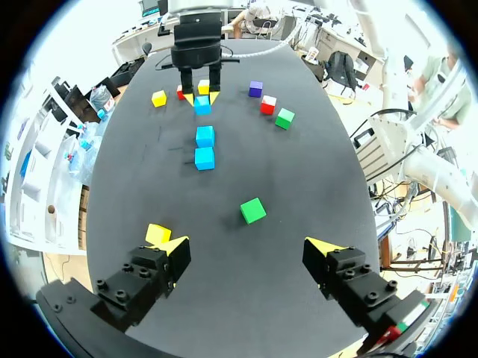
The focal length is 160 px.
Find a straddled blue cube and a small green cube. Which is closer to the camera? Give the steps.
Straddled blue cube: pixel (205, 154), depth ~ 25.9 cm
Small green cube: pixel (252, 212), depth ~ 23.0 cm
Comparison: 23.0 < 25.9
Answer: small green cube
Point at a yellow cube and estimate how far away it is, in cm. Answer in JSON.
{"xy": [160, 98], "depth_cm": 31.7}
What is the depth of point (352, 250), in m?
0.07
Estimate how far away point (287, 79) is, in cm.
39.9
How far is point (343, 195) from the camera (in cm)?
27.8
